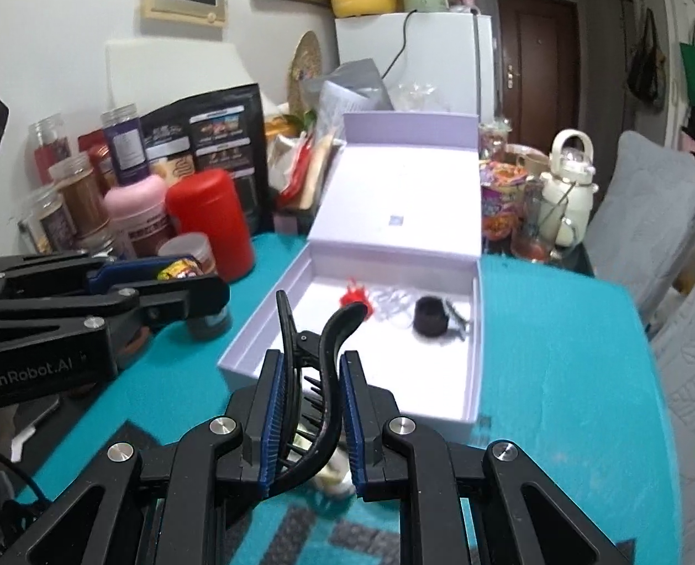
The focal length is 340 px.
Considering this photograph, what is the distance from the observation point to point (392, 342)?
0.363 meters

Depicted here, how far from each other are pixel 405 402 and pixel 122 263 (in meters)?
0.259

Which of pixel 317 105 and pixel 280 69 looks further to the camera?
pixel 280 69

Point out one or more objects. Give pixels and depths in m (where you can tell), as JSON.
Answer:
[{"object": "lavender box", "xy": [237, 363]}, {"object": "table", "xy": [567, 367], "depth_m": 0.306}]

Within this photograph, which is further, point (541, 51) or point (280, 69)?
point (541, 51)

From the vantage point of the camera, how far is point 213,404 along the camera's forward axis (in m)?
0.305

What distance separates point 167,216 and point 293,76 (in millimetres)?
422

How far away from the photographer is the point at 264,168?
0.505 metres

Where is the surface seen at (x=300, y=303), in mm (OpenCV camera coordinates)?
(-59, 26, 424)

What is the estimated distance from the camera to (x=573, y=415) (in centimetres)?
26.0

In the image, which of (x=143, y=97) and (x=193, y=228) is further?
(x=143, y=97)

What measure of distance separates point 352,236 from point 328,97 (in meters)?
0.366

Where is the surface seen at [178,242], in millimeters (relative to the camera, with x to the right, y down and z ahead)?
(-185, -44, 341)

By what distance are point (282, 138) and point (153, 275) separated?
0.485m

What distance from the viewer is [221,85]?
597 millimetres

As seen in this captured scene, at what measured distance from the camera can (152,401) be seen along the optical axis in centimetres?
30.3

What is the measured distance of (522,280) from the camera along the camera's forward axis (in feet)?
1.388

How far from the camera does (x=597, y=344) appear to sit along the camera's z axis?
319 millimetres
